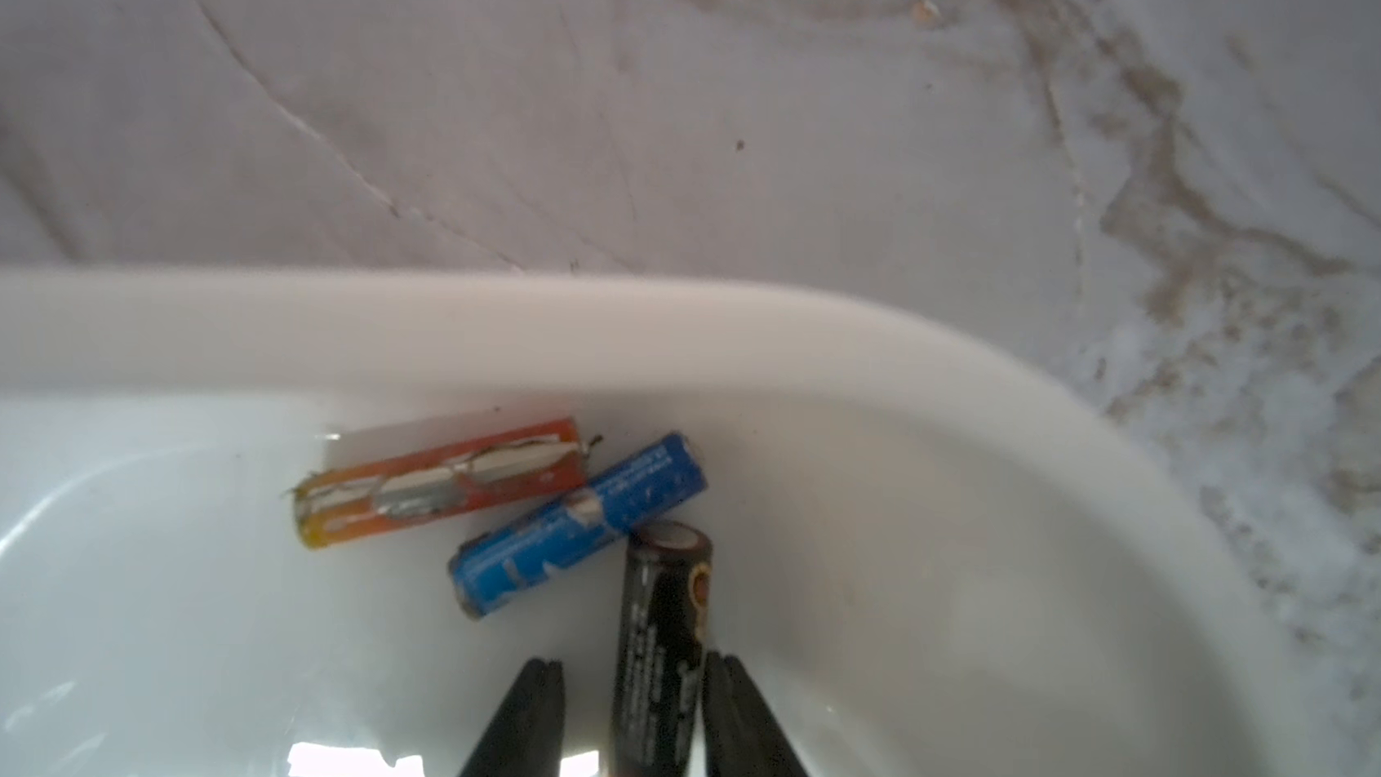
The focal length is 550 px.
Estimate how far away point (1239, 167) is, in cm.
11.1
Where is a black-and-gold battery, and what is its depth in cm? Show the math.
Position in the image: (655, 670)
Edges: (614, 689), (698, 698)
Size in pixels = sqrt((698 - 614)^2 + (698 - 689)^2) = 84 px
Real size ≈ 1.4 cm
Distance from the camera = focal length * real size / size in pixels = 550 * 1.4 / 84 = 9.2 cm
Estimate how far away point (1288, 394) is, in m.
0.116
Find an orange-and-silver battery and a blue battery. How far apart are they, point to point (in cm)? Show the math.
Orange-and-silver battery: at (410, 490), depth ≈ 8.4 cm
Blue battery: at (513, 557), depth ≈ 8.6 cm
Offset in the image plane ≈ 1.8 cm
Depth offset = 8.6 - 8.4 = 0.2 cm
Straight-line distance = sqrt(offset in the image plane^2 + depth offset^2) = sqrt(1.8^2 + 0.2^2) = 1.8 cm
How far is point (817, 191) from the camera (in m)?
0.099
